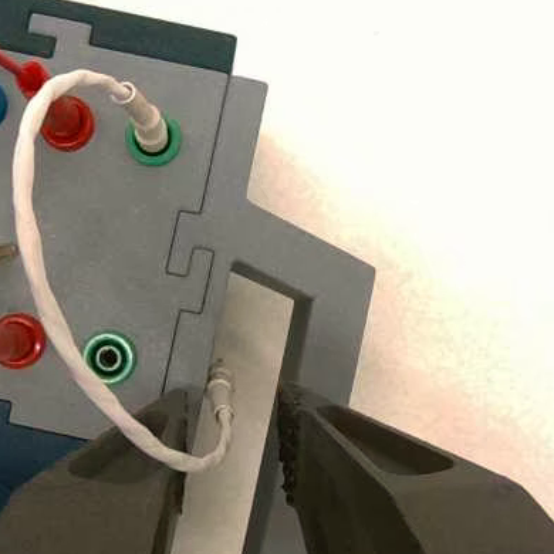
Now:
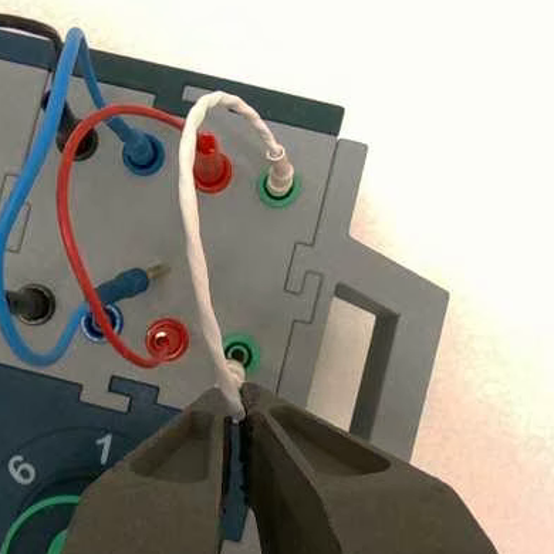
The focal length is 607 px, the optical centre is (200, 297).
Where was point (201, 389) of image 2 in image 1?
[69, 402]
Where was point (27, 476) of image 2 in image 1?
out of view
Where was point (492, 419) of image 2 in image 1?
[444, 415]
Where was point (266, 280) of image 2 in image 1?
[142, 260]
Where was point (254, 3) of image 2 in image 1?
out of view
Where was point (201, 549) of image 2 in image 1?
on the gripper
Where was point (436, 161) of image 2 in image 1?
[373, 115]
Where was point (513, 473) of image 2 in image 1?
hidden
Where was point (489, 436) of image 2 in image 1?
[442, 434]
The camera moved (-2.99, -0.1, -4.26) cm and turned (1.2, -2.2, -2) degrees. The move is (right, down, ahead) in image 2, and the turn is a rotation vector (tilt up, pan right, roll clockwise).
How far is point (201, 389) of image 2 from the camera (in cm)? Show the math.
Match in image 1: (69, 402)
Lens distortion: small
Corrected for the turn = (69, 402) rotated by (-1.2, 2.2, 2) degrees = (89, 410)
Disparity in x = 89 - 201 = -112 px
Pixels from centre = 89 - 200 = -111 px
Depth = (focal length * move right - pixels from centre * move ahead) / disparity = (607 * (-2.99) - (-111) * (-4.26)) / (-112) = (-1814.93 - 472.86) / (-112) = -2287.79 / (-112) = 20.4 cm
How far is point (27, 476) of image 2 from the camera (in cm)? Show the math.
Match in image 1: out of view, so can't triangulate
Depth: about 19.8 cm
